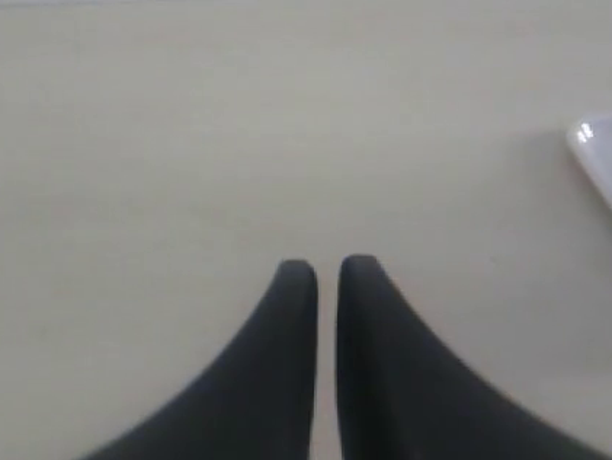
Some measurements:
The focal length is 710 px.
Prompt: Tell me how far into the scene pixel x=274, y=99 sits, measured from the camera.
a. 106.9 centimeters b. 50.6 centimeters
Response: b.

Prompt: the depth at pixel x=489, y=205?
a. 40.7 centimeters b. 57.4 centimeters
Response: a.

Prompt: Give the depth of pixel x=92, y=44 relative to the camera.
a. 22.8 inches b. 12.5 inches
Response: a.

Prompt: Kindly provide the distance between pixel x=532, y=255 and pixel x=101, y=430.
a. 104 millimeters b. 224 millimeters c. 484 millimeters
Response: b.

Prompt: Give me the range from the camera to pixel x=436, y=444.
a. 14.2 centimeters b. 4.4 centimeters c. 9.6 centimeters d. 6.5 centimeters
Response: d.

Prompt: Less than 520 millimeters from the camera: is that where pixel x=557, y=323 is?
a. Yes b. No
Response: a.

